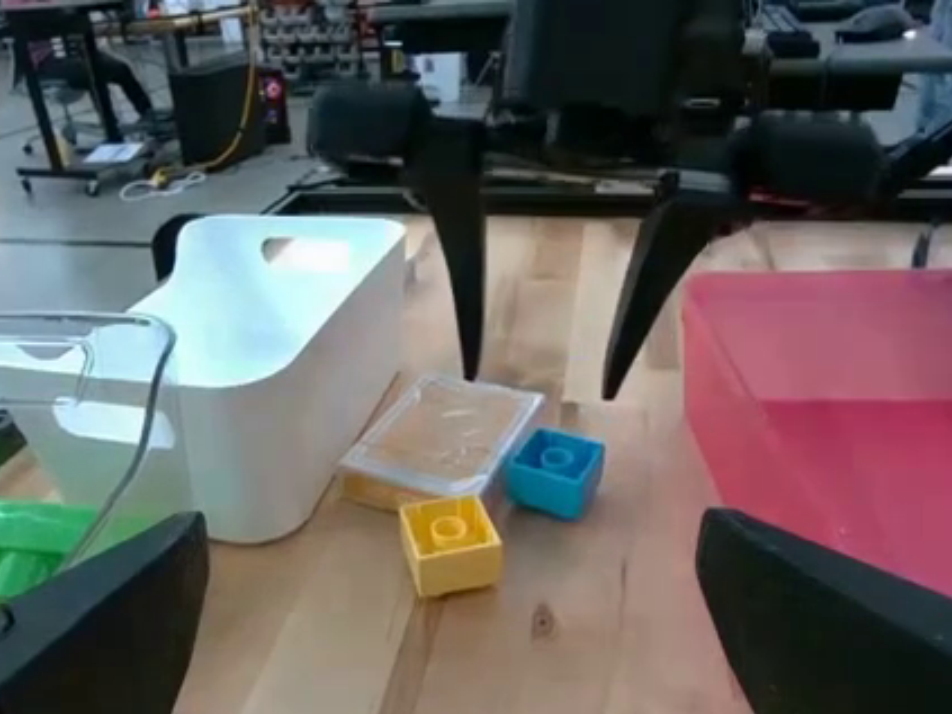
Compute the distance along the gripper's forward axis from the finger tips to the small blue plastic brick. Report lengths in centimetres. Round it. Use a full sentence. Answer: The forward distance from the fingertips along the gripper's axis to the small blue plastic brick is 18 cm.
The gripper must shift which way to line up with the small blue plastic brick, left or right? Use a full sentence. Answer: With respect to the fingers, the small blue plastic brick is located on the right.
